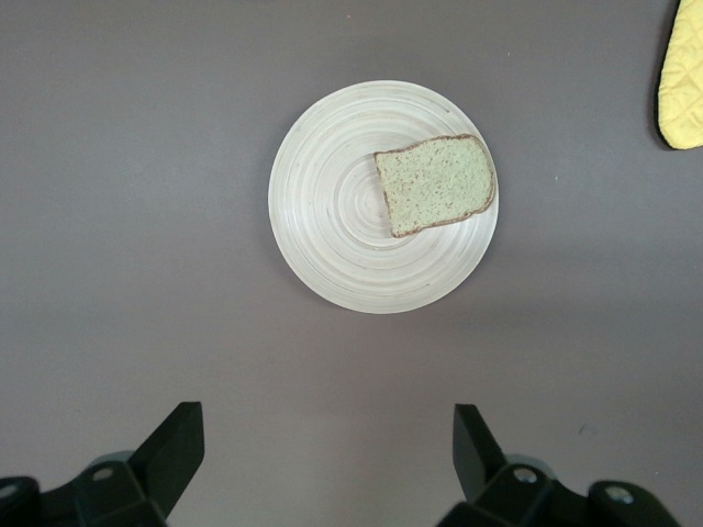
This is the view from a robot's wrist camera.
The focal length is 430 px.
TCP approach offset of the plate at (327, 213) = 434 mm.
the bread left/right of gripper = Right.
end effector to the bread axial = 403 mm.
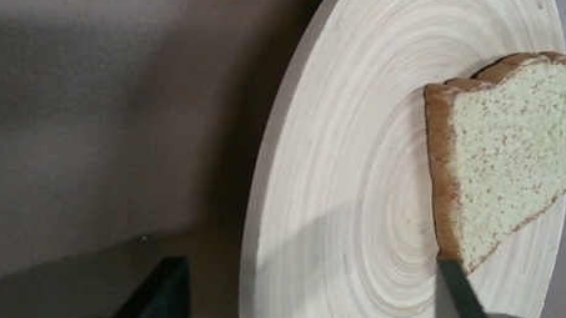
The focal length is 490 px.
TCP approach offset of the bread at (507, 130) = 135 mm.
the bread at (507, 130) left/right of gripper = Right.
